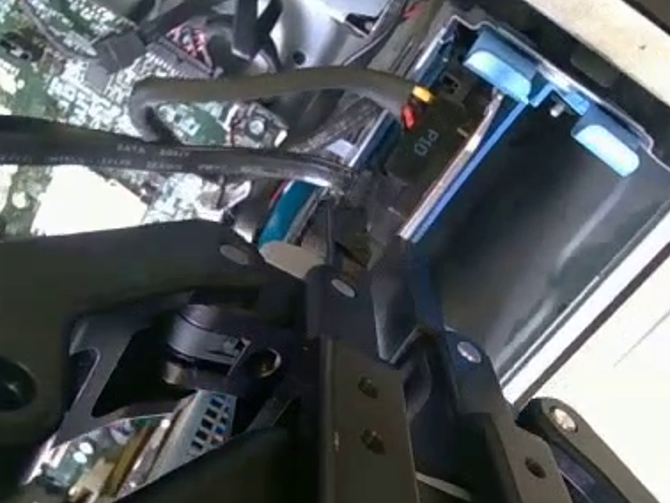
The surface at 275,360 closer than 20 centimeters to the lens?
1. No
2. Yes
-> 2
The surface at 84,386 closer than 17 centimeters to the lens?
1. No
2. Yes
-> 2
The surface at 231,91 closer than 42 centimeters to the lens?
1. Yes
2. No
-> 1
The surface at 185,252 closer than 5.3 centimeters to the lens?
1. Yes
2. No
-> 2
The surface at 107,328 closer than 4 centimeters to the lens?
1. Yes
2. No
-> 2
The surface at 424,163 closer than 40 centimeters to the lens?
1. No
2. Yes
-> 2
